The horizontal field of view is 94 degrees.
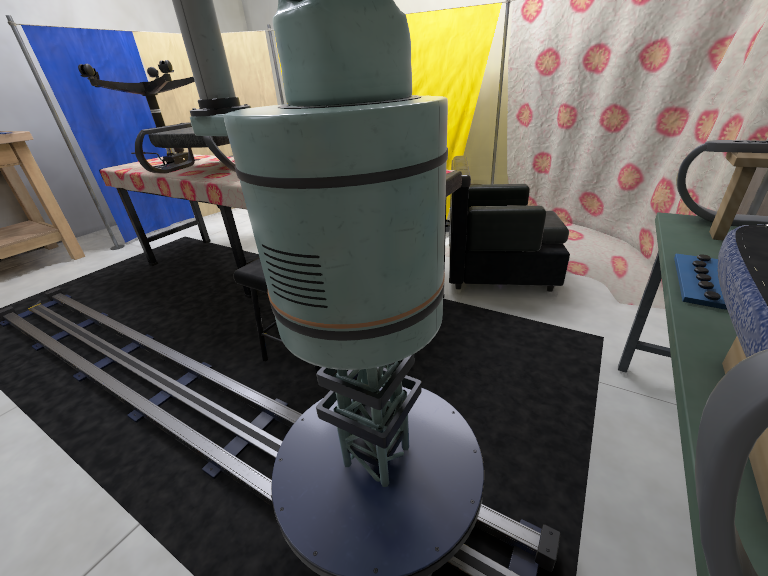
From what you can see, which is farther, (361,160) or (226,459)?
(226,459)

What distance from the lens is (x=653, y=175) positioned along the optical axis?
218.3 centimetres

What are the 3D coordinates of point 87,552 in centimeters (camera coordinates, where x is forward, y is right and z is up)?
(94.8, -78.2, -69.8)

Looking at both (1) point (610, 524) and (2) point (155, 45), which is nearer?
(1) point (610, 524)

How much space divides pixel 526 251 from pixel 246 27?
166.95 inches

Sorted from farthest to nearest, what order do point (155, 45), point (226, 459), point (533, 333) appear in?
point (155, 45)
point (533, 333)
point (226, 459)

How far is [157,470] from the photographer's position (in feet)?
3.743

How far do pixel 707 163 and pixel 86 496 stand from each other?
2.725 m

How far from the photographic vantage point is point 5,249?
237.4 cm

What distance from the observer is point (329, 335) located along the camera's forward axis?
0.493 m

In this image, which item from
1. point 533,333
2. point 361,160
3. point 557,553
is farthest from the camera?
point 533,333

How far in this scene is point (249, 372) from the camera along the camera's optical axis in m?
1.509

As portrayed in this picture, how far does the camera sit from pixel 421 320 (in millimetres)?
524

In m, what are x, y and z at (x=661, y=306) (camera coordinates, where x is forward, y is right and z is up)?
(1.731, 1.337, -0.089)

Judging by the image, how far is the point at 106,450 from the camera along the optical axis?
1.218m

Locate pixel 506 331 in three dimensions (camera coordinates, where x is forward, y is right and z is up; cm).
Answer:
(164.0, 55.9, -19.9)

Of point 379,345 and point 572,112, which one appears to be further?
point 572,112

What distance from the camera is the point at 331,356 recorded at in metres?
0.515

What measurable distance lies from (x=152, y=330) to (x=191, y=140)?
955mm

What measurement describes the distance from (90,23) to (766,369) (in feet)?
14.296

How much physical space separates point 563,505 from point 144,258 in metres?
2.908

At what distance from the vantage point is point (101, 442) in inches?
49.10

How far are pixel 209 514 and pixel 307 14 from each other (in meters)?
1.195
